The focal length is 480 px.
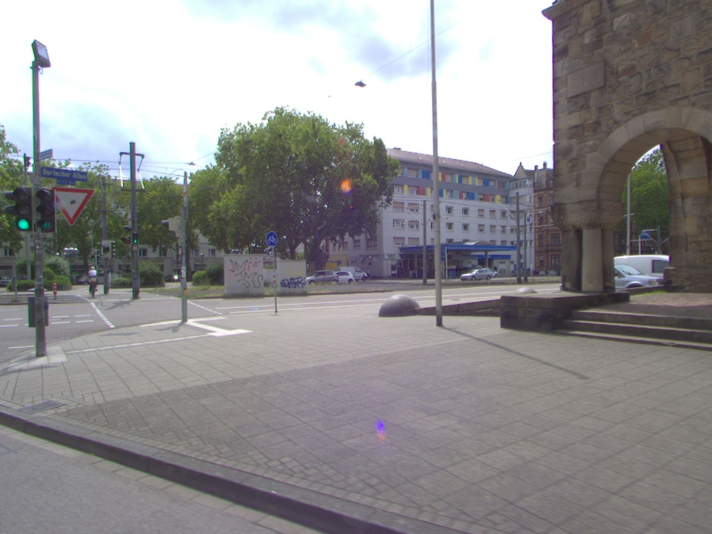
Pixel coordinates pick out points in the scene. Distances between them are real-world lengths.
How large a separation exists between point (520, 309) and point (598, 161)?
337 centimetres

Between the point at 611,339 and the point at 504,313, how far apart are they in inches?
86.3

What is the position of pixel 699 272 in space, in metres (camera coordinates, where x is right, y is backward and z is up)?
(9.29, -12.99, -0.15)

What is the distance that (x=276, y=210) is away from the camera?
54.9m

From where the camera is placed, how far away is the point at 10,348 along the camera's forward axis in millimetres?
10644

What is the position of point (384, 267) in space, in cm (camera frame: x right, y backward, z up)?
(458, -7800, -1)

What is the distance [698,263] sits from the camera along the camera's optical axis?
1308 cm

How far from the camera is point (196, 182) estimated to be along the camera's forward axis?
248ft

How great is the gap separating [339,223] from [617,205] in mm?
46136

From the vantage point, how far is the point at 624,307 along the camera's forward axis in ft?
31.0

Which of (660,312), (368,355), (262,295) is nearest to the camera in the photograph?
(368,355)

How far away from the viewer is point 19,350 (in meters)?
10.3

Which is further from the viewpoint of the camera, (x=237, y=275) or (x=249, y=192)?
(x=249, y=192)

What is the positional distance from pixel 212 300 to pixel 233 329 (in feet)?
37.1

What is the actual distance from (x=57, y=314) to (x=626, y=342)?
17.7m

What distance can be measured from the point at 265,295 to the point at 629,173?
748 inches

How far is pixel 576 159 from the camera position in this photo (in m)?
10.2

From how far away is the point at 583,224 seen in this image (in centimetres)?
1016

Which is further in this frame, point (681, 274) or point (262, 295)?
point (262, 295)

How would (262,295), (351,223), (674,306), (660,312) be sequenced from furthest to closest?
(351,223) → (262,295) → (674,306) → (660,312)

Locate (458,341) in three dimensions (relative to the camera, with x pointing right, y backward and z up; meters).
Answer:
(1.79, -8.40, -1.26)

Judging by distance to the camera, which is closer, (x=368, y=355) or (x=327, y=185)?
(x=368, y=355)

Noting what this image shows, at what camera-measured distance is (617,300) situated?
10085mm
